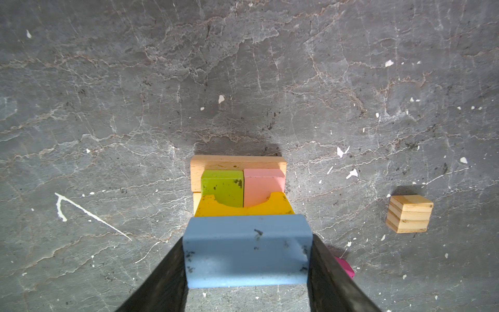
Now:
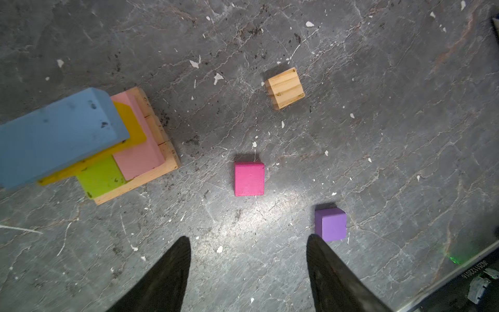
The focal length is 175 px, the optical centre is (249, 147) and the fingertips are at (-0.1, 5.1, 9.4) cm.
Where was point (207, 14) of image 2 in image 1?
[378, 111]
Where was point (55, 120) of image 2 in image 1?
[264, 251]
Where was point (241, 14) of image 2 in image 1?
[409, 124]
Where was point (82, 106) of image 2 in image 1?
[297, 248]
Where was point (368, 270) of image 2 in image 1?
out of view
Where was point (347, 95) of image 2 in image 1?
[454, 236]
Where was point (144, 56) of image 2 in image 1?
[300, 126]
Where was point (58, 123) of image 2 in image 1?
[266, 254]
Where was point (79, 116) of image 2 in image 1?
[286, 255]
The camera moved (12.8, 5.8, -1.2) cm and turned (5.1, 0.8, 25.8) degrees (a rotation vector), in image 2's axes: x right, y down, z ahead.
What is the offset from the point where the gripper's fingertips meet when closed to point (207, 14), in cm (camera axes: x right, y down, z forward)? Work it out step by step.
Match in image 1: (378, 111)
Lens distortion: small
Without the rotation = (378, 111) rotated by (-5.1, -0.8, -25.8) degrees = (347, 77)
Disparity in x = 347 - 207 = 140 px
Pixels from centre = 347 - 249 = 98 px
Depth = (focal length * move right - pixels from centre * move ahead) / disparity = (175 * 12.8 - 98 * (-1.2)) / 140 = (2240 - (-117.6)) / 140 = 2357.6 / 140 = 16.8 cm
Right of the camera ≈ -4.1 cm
Down from the camera ≈ -11.9 cm
Offset = (right, down, depth) - fingertips = (-4.1, -11.9, 16.8) - (-0.1, 5.1, 9.4) = (-4.0, -17.0, 7.4) cm
Between the fingers? no
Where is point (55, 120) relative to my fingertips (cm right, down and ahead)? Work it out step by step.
Match in image 1: (264, 251)
Lens distortion: small
Without the rotation = (264, 251) rotated by (-5.1, -0.8, -25.8) degrees = (312, 255)
Disparity in x = 312 - 55 = 257 px
Pixels from centre = 312 - 249 = 63 px
Depth = (focal length * move right - pixels from centre * move ahead) / disparity = (175 * 12.8 - 63 * (-1.2)) / 257 = (2240 - (-75.6)) / 257 = 2315.6 / 257 = 9.0 cm
Right of the camera = (x - centre x) * depth / focal length = (55 - 249) * 9.0 / 175 = -10.0 cm
Down from the camera = (y - centre y) * depth / focal length = (120 - 147) * 9.0 / 175 = -1.4 cm
Offset = (right, down, depth) - fingertips = (-10.0, -1.4, 9.0) - (-0.1, 5.1, 9.4) = (-9.9, -6.5, -0.4) cm
Between the fingers? no
